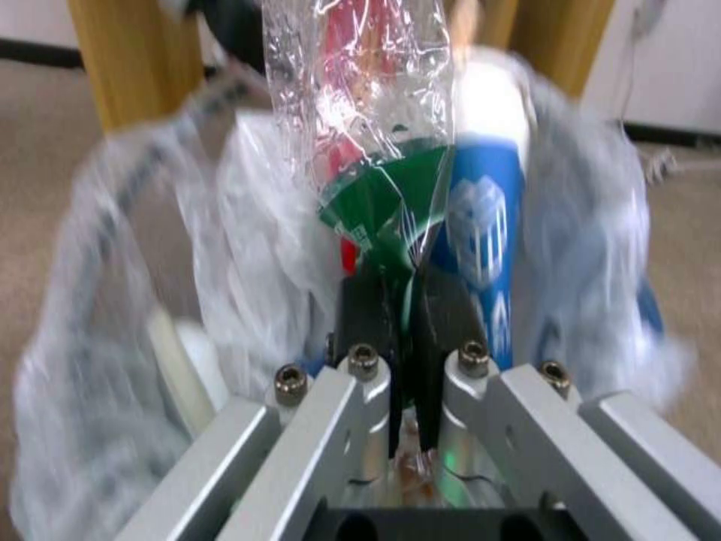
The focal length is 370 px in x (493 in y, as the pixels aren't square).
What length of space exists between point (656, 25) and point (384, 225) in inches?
68.91

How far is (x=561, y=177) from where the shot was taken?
186 mm

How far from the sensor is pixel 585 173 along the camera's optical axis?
174 millimetres

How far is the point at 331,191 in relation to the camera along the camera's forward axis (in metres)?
0.12

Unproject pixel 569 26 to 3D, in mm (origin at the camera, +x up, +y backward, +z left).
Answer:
(241, -482, -277)

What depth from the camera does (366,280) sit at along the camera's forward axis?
121 mm

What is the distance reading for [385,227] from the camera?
118 mm

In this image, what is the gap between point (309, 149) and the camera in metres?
0.13

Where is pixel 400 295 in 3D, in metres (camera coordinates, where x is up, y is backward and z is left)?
(-0.007, -0.119, -0.013)

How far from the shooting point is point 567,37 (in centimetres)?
48.7

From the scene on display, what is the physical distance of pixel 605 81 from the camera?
141.9 centimetres

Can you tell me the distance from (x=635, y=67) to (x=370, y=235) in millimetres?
1717

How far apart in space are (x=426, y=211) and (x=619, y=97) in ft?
5.64

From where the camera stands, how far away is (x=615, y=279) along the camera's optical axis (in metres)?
0.15

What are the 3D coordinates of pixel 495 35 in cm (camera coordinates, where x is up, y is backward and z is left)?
(24.5, -51.2, -18.8)
